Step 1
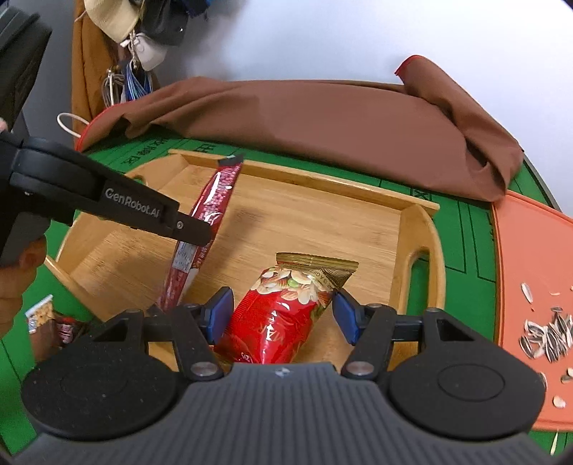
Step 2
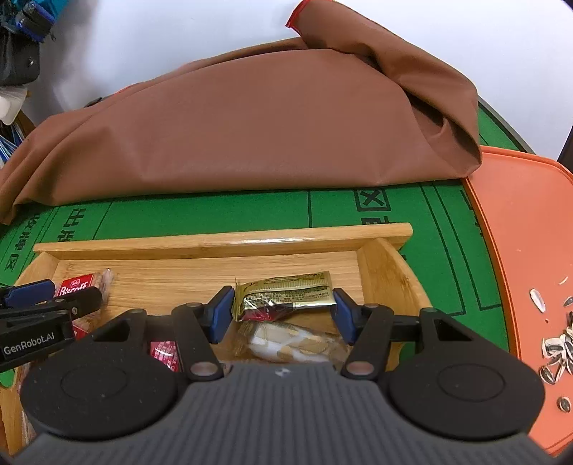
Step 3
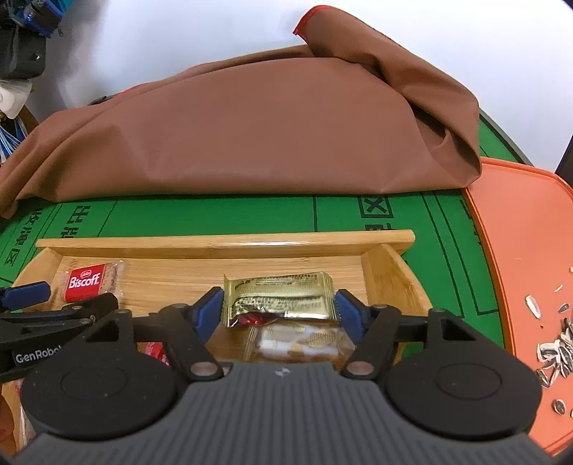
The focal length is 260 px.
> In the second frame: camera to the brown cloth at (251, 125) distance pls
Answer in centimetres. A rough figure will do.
I'd estimate 25 cm.
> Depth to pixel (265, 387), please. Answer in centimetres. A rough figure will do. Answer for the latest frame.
5 cm or so.
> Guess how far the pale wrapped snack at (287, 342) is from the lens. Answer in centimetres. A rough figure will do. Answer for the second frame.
Roughly 14 cm.
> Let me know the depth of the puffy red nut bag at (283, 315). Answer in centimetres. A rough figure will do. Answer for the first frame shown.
The depth is 12 cm.
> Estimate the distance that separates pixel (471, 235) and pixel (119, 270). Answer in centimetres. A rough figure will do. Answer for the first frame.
About 39 cm.
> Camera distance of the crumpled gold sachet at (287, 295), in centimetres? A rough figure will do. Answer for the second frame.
Roughly 14 cm from the viewpoint.
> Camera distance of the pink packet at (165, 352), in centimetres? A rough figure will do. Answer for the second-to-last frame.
12 cm or so.
